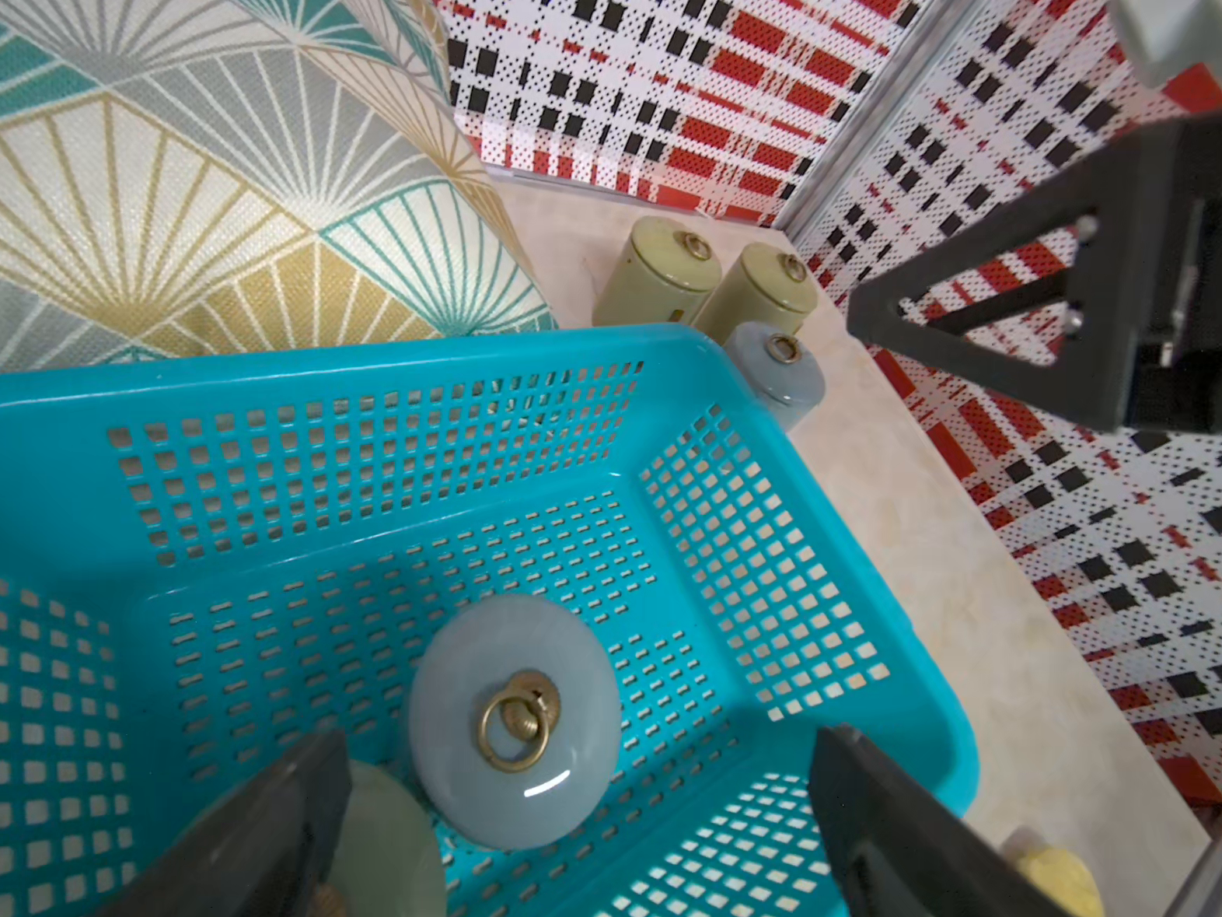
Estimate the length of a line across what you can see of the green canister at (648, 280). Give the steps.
True size ≈ 7.4 cm
Edge pixels: (616, 265), (702, 306)
Size in the image = √((702 - 616)² + (306 - 265)²) = 95 px
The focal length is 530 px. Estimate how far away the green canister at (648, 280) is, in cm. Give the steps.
Depth = focal length · true size / size in the image = 530 · 7.4 / 95 = 41.3 cm
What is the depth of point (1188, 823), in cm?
42.6
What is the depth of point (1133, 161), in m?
0.123
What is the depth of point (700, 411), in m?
0.335
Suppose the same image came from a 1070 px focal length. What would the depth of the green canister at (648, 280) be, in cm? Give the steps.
Depth = focal length · true size / size in the image = 1070 · 7.4 / 95 = 83.3 cm
